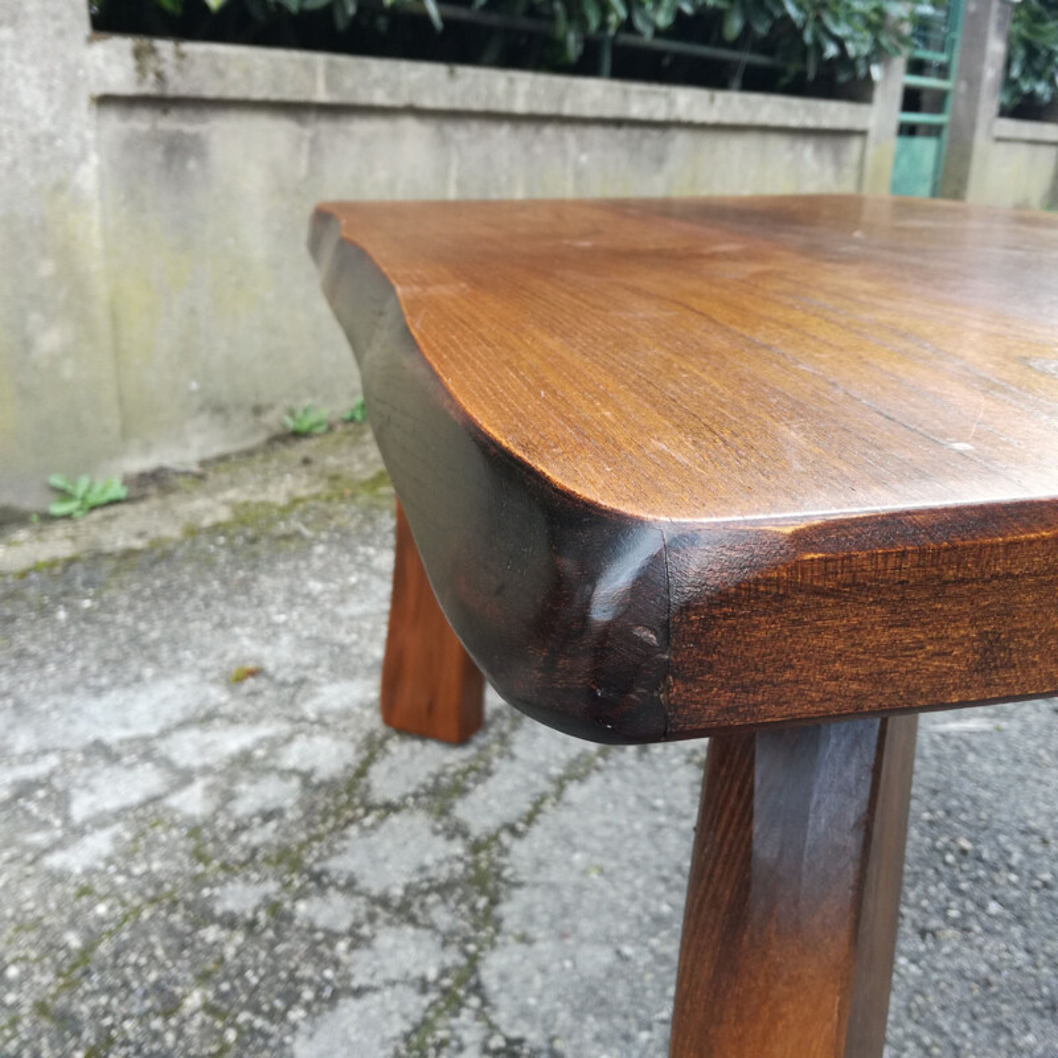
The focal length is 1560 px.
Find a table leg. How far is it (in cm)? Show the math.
Position in the image: (425, 659)
Endpoints: (398, 503), (443, 741)
Apparent span = sqrt((443 - 398)**2 + (741 - 503)**2) = 242 px
Physical span ~ 26.4 cm
Distance from the camera = focal length * physical span / apparent span = 1560 * 26.4 / 242 = 170.2 cm
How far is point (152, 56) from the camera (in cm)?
216.1
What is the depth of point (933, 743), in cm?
174.2
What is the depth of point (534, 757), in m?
1.700
